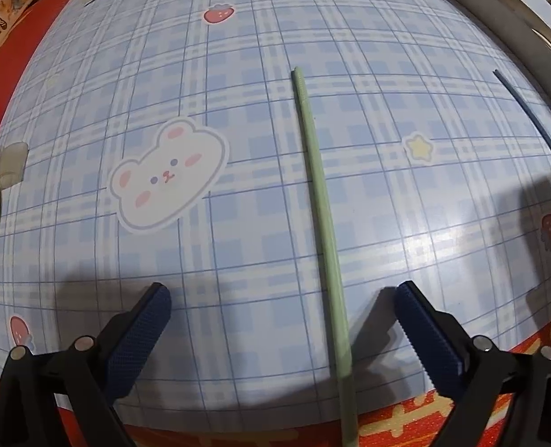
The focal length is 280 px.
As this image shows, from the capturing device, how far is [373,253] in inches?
4.65

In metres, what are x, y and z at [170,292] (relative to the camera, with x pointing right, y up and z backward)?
(-0.047, -0.031, -0.115)

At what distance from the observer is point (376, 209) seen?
0.123m

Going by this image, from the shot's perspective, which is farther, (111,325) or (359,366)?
(359,366)

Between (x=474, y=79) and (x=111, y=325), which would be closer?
(x=111, y=325)

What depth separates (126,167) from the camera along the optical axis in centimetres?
13.4

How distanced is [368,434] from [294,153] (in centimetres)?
14.3

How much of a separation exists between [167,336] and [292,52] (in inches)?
6.89

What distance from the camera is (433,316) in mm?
79

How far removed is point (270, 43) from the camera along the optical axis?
0.502 ft

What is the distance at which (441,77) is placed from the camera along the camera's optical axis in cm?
14.4

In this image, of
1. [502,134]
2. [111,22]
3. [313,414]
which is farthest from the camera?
[111,22]

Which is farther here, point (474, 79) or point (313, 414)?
point (474, 79)

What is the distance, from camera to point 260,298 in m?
0.115

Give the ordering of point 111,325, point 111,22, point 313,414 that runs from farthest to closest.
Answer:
point 111,22, point 313,414, point 111,325

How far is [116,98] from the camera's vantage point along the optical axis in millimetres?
147

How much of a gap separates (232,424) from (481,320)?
133mm

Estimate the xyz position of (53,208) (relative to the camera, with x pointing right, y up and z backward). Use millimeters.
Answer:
(-138, 7, -130)

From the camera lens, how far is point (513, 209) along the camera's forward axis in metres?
0.120

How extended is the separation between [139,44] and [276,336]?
0.220 m

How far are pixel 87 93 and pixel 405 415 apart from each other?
0.282 metres

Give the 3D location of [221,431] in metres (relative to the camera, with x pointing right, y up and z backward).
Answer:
(-0.025, -0.097, -0.099)

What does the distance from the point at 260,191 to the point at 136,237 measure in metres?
0.066
